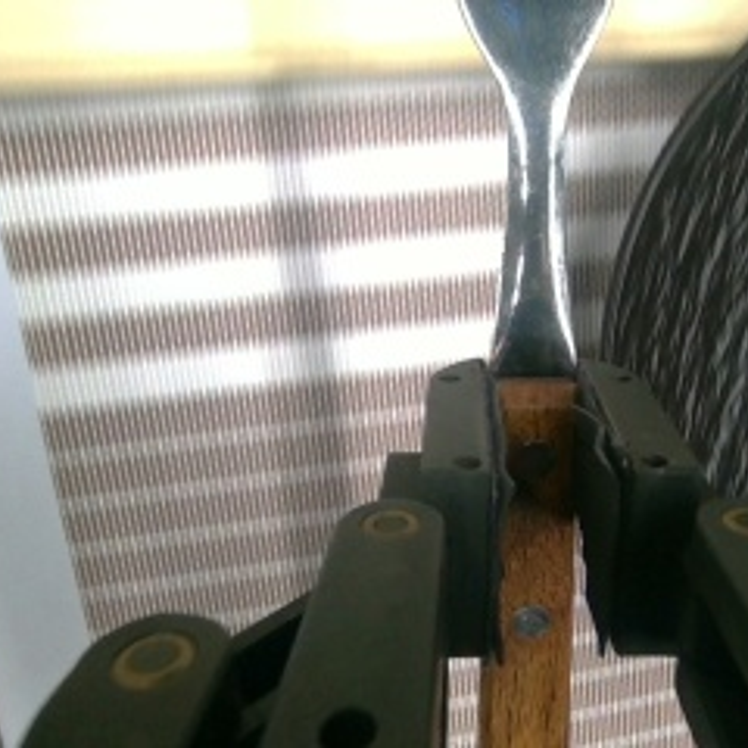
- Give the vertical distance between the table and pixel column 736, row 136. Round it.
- Its height is 0.02m.
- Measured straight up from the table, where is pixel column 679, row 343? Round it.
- Its height is 0.02m.
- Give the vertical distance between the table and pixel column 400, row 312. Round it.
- Its height is 0.00m.
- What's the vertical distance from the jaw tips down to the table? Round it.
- The tips are 0.07m up.
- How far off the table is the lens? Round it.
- The camera is at 0.18m.
